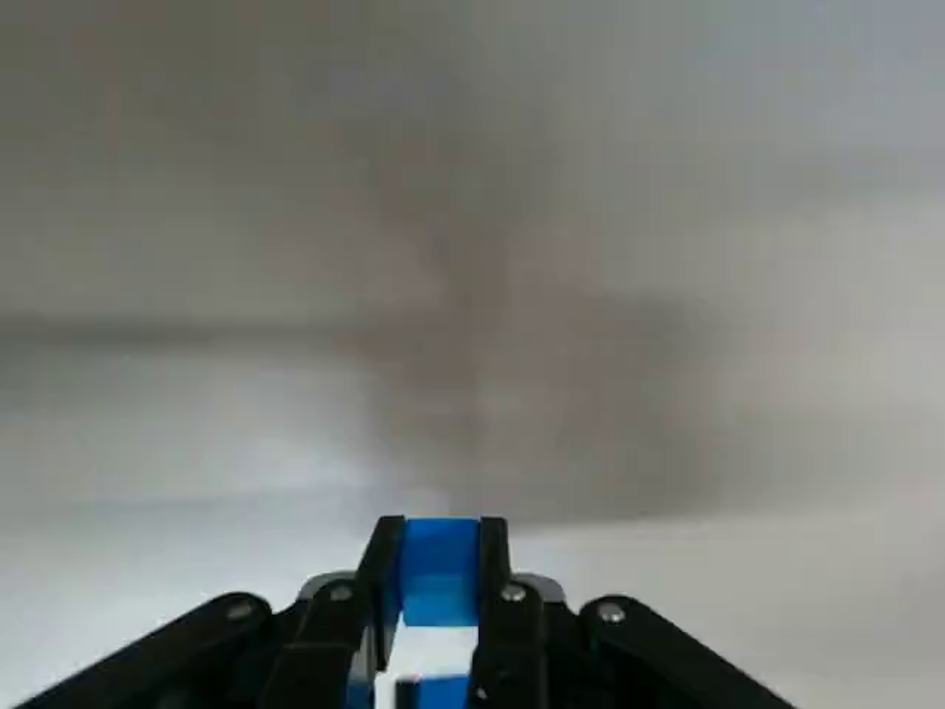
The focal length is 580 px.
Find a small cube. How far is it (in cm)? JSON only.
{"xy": [439, 567], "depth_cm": 13.3}
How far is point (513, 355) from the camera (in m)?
0.176
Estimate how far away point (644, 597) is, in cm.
22.9
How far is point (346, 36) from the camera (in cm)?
13.5
